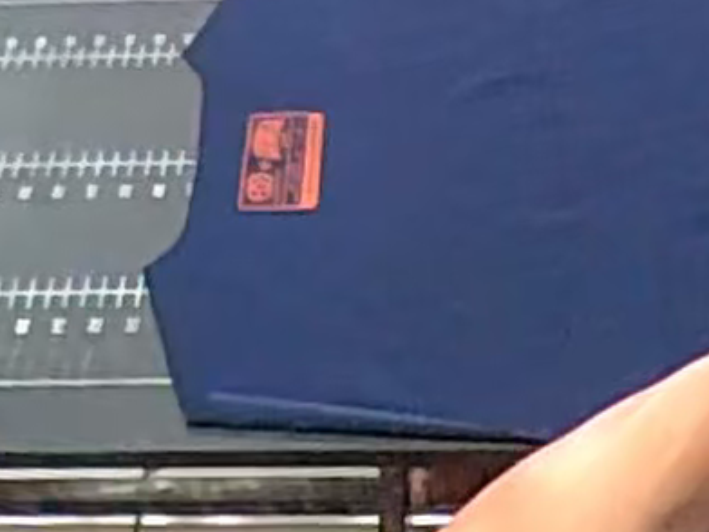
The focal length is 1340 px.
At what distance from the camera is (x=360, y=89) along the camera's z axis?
0.87 meters

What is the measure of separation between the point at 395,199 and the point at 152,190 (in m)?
0.15

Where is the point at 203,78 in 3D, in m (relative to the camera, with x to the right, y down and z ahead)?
(-0.100, -0.124, 0.881)

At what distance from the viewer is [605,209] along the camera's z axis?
2.600 ft

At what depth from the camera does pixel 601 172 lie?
0.81 m

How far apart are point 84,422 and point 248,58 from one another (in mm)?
292

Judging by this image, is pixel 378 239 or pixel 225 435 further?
pixel 378 239

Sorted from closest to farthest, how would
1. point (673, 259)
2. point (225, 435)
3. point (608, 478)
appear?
point (608, 478) → point (225, 435) → point (673, 259)

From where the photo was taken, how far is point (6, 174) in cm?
82.8

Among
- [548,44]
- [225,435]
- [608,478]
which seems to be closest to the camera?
[608,478]

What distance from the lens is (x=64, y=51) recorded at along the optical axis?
91.3 centimetres

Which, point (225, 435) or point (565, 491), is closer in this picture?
point (565, 491)

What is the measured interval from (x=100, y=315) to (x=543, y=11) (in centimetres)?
36.9

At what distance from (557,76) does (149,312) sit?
0.997ft

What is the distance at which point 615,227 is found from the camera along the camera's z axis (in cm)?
78.6

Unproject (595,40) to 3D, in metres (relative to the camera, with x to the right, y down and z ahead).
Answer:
(0.162, -0.151, 0.886)

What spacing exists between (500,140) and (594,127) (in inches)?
2.33

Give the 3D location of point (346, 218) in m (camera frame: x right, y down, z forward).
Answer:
(-0.005, -0.029, 0.792)

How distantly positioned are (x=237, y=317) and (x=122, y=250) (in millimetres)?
96

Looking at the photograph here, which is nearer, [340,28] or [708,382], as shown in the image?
[708,382]

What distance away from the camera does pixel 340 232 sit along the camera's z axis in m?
0.79

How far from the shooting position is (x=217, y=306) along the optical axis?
761mm

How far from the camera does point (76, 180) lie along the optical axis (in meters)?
0.82
